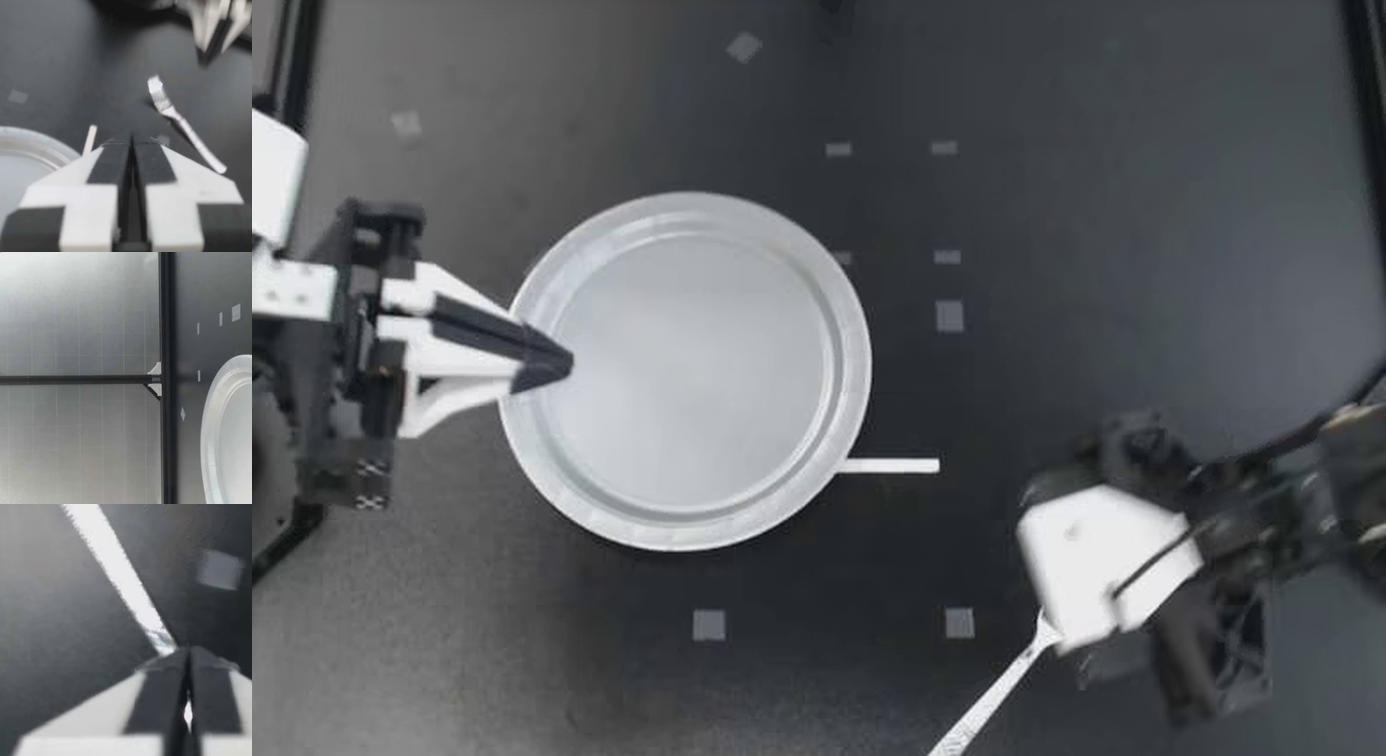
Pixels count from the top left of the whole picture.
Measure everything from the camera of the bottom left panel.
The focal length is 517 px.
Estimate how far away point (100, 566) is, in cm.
28.7
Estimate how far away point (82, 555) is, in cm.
28.7
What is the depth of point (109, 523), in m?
0.284
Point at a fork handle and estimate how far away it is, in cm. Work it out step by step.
Position in the image: (109, 545)
Edge pixels: (101, 568), (126, 554)
Size in the image = √((126 − 101)² + (568 − 554)²) = 29 px
Real size ≈ 1.6 cm
Distance from the camera = focal length × real size / size in the image = 517 × 1.6 / 29 = 28.5 cm
